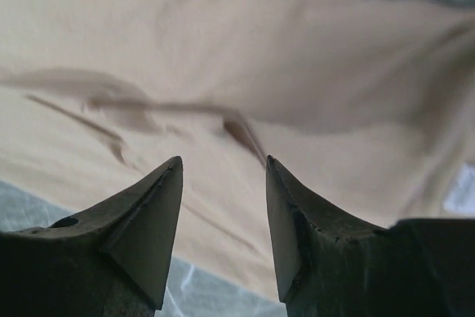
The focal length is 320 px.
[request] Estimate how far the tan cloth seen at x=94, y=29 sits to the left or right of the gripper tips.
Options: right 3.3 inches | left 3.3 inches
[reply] left 3.3 inches
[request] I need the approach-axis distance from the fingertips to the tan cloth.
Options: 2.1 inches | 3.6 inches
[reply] 3.6 inches
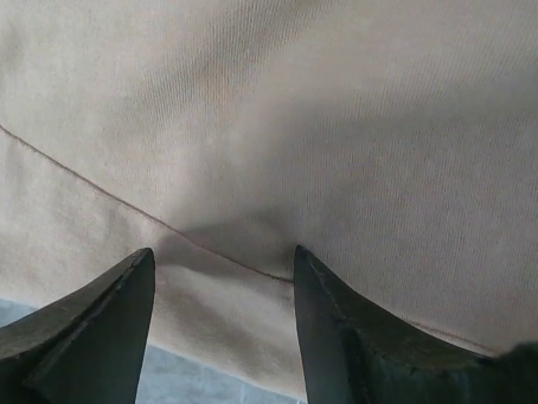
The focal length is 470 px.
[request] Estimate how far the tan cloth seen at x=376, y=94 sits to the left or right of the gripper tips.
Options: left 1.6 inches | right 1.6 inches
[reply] right 1.6 inches
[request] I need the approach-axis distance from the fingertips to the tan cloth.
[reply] 0.8 inches
